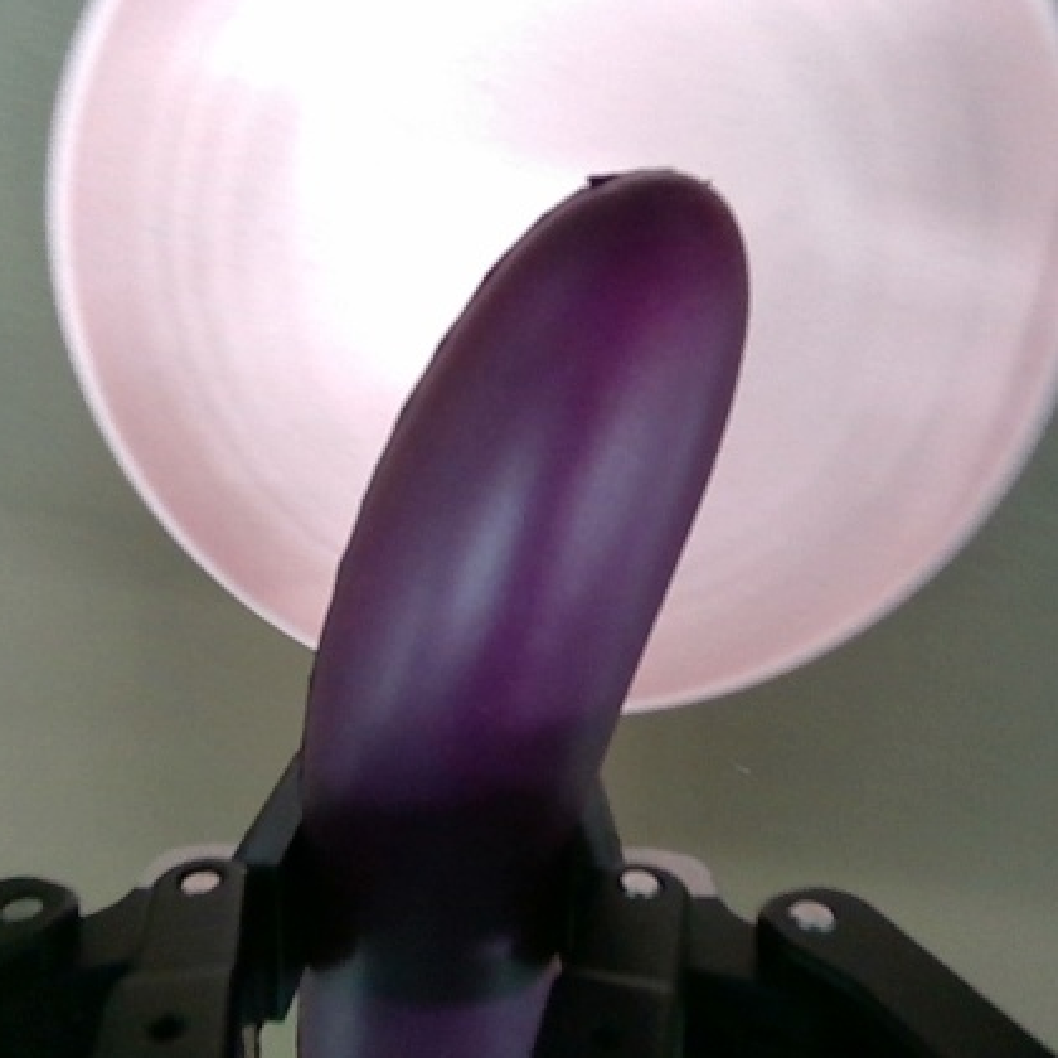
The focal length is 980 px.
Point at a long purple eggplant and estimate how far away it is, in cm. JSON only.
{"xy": [550, 457], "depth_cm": 9.8}
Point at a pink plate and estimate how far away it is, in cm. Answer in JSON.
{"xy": [348, 66], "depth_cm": 18.9}
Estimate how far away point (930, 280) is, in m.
0.196
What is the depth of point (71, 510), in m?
0.251
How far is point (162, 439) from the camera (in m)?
0.215
